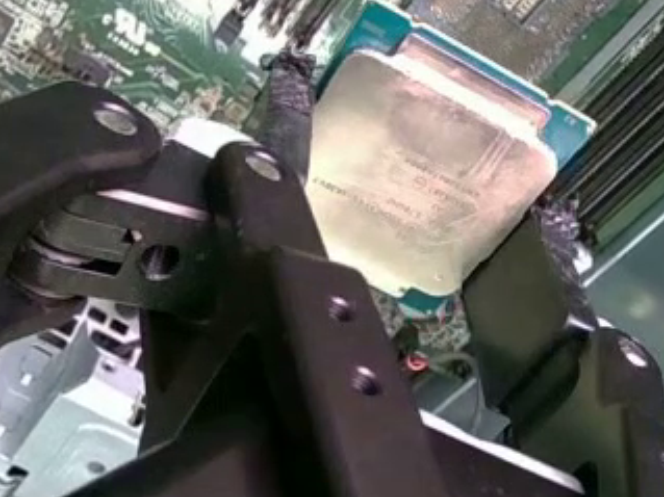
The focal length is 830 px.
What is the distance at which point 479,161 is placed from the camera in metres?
0.140

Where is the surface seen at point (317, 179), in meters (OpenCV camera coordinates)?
(-0.003, -0.012, 0.145)

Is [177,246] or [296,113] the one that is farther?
[296,113]

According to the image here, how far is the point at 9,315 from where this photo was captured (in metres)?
0.097

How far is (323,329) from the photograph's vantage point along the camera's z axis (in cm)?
8.2

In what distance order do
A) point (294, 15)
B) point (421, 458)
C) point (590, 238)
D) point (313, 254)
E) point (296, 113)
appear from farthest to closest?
point (590, 238), point (294, 15), point (296, 113), point (313, 254), point (421, 458)

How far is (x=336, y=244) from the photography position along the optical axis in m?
0.154

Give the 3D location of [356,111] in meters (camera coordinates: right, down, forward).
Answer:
(0.004, -0.023, 0.137)

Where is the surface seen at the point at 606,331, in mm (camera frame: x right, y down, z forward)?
(42, 13, 125)

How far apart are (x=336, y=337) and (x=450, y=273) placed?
0.079 meters

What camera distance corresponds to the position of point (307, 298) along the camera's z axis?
0.085m

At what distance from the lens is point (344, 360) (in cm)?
7.9

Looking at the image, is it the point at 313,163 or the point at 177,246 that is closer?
the point at 177,246

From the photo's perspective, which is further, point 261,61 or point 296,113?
point 261,61

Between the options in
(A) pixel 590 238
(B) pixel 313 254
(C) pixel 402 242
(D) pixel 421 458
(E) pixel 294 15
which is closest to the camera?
(D) pixel 421 458

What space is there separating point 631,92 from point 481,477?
0.697ft

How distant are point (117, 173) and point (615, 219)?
0.236m

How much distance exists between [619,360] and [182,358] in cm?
6.1

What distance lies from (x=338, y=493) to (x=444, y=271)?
0.311 ft

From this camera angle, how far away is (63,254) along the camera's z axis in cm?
10.0

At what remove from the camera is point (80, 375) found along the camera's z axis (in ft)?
0.840

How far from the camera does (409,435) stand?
0.246ft

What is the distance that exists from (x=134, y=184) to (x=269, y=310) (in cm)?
3.0
